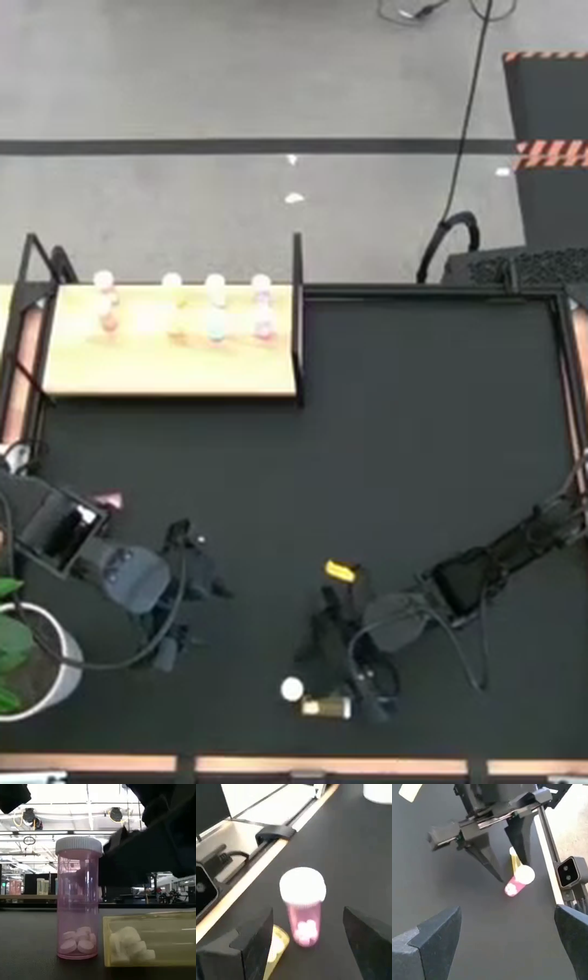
The range from the camera to the pink bottle @ column 302, row 906 is 10.2 centimeters.
Taking depth into account, pixel column 265, row 927 and the pink bottle @ column 302, row 906 are 2.7 centimeters apart.
From the viewpoint of this photo, pixel column 333, row 801 is 34.0 centimeters away.
Comparing how far pixel column 259, row 813 and pixel column 258, row 882 are from the camera, the farther is pixel column 259, row 813.
The distance separating pixel column 308, row 823 and pixel column 337, row 960 is roughly 21.7 centimeters.
